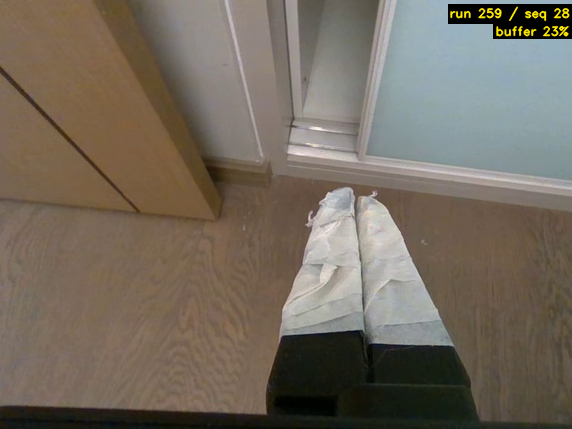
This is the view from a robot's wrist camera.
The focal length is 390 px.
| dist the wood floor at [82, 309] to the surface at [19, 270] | 16.2cm |
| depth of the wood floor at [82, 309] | 75.1cm |
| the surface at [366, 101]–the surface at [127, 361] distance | 61.3cm |
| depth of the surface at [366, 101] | 61.5cm |
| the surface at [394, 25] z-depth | 48.3cm |
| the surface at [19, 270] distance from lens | 79.3cm |
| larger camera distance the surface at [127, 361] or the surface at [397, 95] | the surface at [127, 361] |
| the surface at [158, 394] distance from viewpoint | 68.0cm |
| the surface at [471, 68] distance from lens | 52.0cm |
